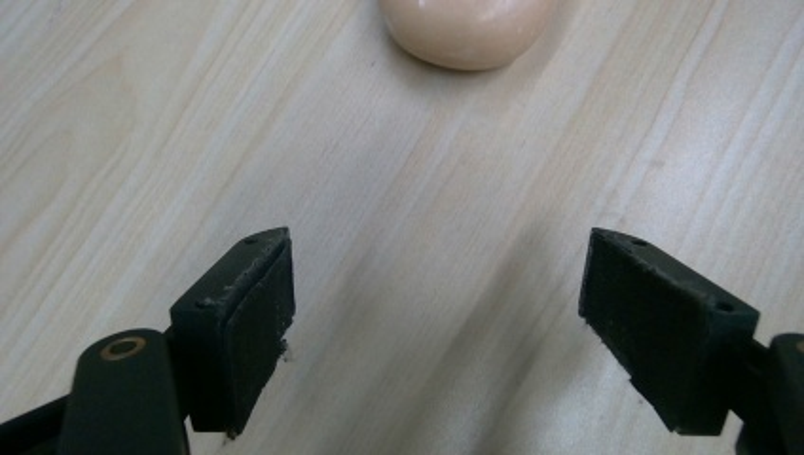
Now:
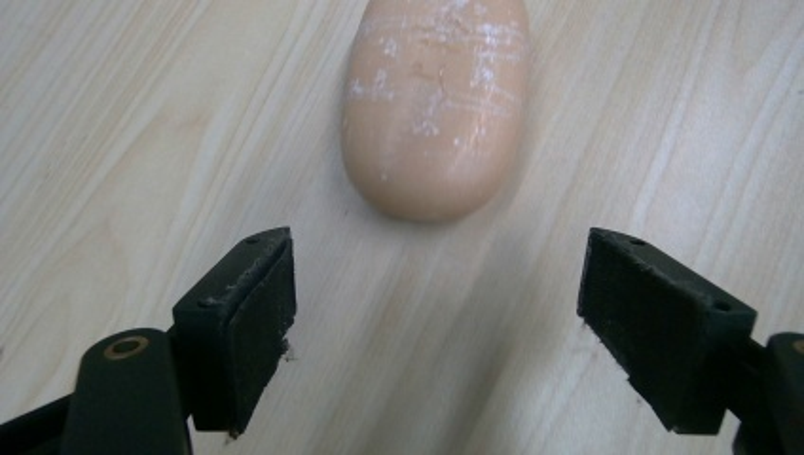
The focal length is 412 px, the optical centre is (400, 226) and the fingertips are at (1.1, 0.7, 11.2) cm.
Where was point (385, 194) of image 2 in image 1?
[420, 24]
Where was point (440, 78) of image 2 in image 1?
out of view
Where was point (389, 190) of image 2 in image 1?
[425, 18]
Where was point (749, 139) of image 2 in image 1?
out of view
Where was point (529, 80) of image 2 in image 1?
out of view
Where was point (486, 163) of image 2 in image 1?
out of view
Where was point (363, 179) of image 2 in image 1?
[398, 8]
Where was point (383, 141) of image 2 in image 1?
out of view
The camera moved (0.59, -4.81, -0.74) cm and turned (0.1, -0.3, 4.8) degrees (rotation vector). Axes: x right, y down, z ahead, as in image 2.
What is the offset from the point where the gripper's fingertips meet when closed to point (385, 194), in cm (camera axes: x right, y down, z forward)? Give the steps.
Match in image 1: (420, 24)
Lens distortion: small
With the camera's turn undone = (420, 24) rotated by (-0.1, 0.3, -4.8) degrees = (405, 24)
Disparity in y = 24 - 194 = -170 px
Pixels from centre = 24 - 226 = -202 px
Depth = (focal length · move down - pixels from centre · move ahead) / disparity = (412 · (-4.81) - (-202) · (-0.74)) / (-170) = (-1981.72 - 149.48) / (-170) = -2131.2 / (-170) = 12.5 cm
Right of the camera = (x - centre x) · depth / focal length = (385 - 400) · 12.5 / 412 = -0.5 cm
Down from the camera = (y - centre y) · depth / focal length = (194 - 226) · 12.5 / 412 = -1.0 cm
Offset = (right, down, depth) - fingertips = (-0.5, -1.0, 12.5) - (1.1, 0.7, 11.2) = (-1.6, -1.7, 1.3) cm
Between the fingers? no
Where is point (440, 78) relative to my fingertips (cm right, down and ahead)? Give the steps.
Match in image 1: out of view, so can't triangulate
Depth by eye ≈ 12.1 cm
Right of the camera = (x - centre x) · depth / focal length = (440 - 400) · 12.1 / 412 = 1.2 cm
Down from the camera = (y - centre y) · depth / focal length = (78 - 226) · 12.1 / 412 = -4.3 cm
Offset = (right, down, depth) - fingertips = (1.2, -4.3, 12.1) - (1.1, 0.7, 11.2) = (0.1, -5.0, 0.9) cm
Between the fingers? no
